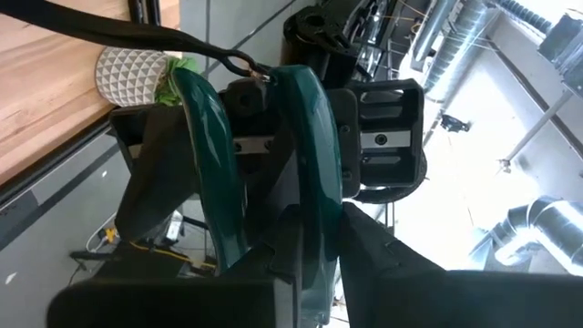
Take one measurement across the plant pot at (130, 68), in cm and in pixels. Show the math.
Physical span ≈ 12.5 cm
Edges: (96, 75), (159, 80)
Span in the image = √((159 − 96)² + (80 − 75)²) = 63 px
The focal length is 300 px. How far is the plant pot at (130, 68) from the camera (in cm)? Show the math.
Depth = focal length × physical span ÷ span in the image = 300 × 12.5 ÷ 63 = 59.5 cm
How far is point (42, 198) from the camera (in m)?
1.558
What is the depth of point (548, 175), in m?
2.664
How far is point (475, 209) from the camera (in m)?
3.560
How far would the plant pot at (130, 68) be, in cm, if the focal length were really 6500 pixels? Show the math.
Depth = focal length × physical span ÷ span in the image = 6500 × 12.5 ÷ 63 = 1289.7 cm
